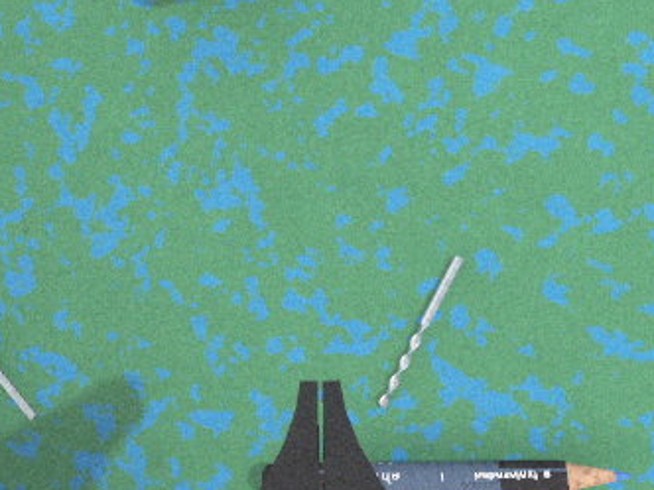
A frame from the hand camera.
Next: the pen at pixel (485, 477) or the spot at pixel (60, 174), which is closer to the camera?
the pen at pixel (485, 477)

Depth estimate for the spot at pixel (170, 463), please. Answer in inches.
~10.1 in

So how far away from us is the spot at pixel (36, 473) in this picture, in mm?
~272 mm

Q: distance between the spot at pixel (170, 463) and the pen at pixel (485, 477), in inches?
~4.5 in

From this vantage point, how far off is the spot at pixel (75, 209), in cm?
~25.8 cm

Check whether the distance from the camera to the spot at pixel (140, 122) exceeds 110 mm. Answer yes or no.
yes

